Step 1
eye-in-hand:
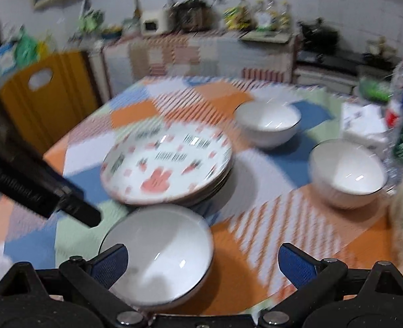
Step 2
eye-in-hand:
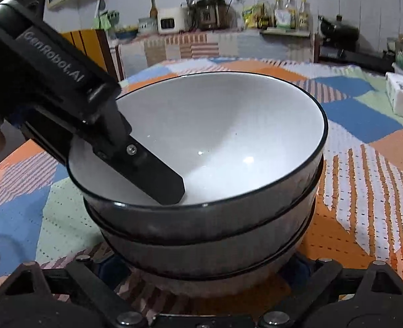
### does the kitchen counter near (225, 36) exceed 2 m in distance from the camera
no

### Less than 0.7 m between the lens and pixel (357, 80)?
yes

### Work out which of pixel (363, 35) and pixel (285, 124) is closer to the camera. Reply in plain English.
The closer one is pixel (285, 124).

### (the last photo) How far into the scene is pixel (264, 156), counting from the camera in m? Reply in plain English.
0.15 m or so.

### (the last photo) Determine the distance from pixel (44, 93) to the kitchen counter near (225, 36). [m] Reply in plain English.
Looks like 1.45 m.

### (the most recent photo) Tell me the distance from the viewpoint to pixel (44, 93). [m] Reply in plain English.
Close to 0.09 m.

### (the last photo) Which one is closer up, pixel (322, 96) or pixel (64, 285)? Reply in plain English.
Pixel (64, 285) is closer.

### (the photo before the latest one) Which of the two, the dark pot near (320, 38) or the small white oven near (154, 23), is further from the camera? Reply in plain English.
Looks like the small white oven.

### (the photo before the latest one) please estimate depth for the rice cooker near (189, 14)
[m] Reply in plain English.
Its depth is about 1.50 m.

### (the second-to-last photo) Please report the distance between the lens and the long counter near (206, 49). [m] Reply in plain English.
I'd estimate 1.42 m.

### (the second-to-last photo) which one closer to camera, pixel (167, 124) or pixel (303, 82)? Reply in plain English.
It's pixel (167, 124).

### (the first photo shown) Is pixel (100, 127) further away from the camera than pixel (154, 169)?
yes

